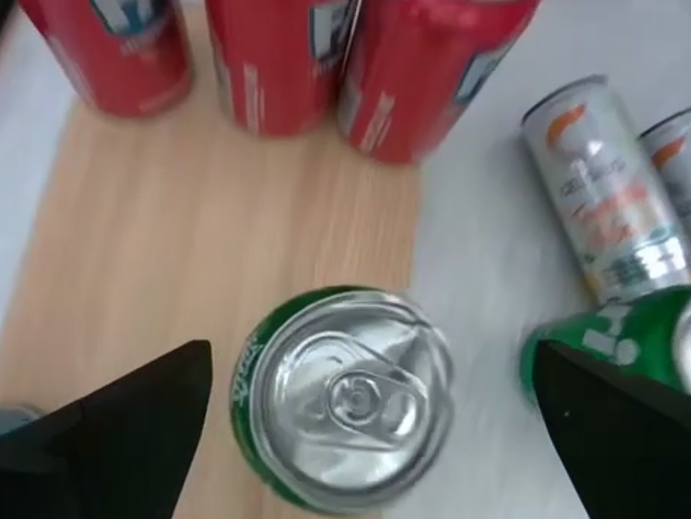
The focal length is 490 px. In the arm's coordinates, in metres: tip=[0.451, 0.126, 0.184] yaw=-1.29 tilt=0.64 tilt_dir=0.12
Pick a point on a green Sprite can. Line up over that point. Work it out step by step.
Green Sprite can: at (343, 373)
Spot straight below the gripper: (355, 366)
Offset right in the image ≈ -0.004 m
Offset up in the image ≈ -0.002 m
Image right, in the arm's axes = (cos(yaw), sin(yaw)) = (cos(-1.29), sin(-1.29)) = (0.277, -0.961)
Image up, in the arm's axes = (-sin(yaw), cos(yaw)) = (0.961, 0.277)
Move = offset right × image right + offset up × image up = -0.004 × (0.277, -0.961) + (-0.002) × (0.961, 0.277) = (-0.003, 0.003) m
Target = tip + move = (0.451, 0.126) + (-0.003, 0.003) = (0.448, 0.129) m
Length of the move = √((-0.003)² + 0.003²) = 0.004 m
Lined up before moving (within 0.02 m)? 0.004 < 0.02, so yes
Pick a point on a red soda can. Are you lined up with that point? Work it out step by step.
Red soda can: at (430, 46)
Spot straight below the gripper: (355, 366)
Offset right in the image ≈ 0.033 m
Offset up in the image ≈ 0.117 m
Image right, in the arm's axes = (cos(yaw), sin(yaw)) = (cos(-1.29), sin(-1.29)) = (0.277, -0.961)
Image up, in the arm's axes = (-sin(yaw), cos(yaw)) = (0.961, 0.277)
Move = offset right × image right + offset up × image up = 0.033 × (0.277, -0.961) + 0.117 × (0.961, 0.277) = (0.122, 0.001) m
Target = tip + move = (0.451, 0.126) + (0.122, 0.001) = (0.573, 0.127) m
Length of the move = √(0.122² + 0.001²) = 0.122 m
Lined up (within 0.02 m)? 0.122 ≥ 0.02, so no
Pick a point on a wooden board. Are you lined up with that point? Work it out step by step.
Wooden board: at (202, 219)
Spot straight below the gripper: (355, 366)
Offset right in the image ≈ -0.059 m
Offset up in the image ≈ 0.086 m
Image right, in the arm's axes = (cos(yaw), sin(yaw)) = (cos(-1.29), sin(-1.29)) = (0.277, -0.961)
Image up, in the arm's axes = (-sin(yaw), cos(yaw)) = (0.961, 0.277)
Move = offset right × image right + offset up × image up = -0.059 × (0.277, -0.961) + 0.086 × (0.961, 0.277) = (0.066, 0.081) m
Target = tip + move = (0.451, 0.126) + (0.066, 0.081) = (0.517, 0.207) m
Length of the move = √(0.066² + 0.081²) = 0.104 m
Lined up (within 0.02 m)? 0.104 ≥ 0.02, so no
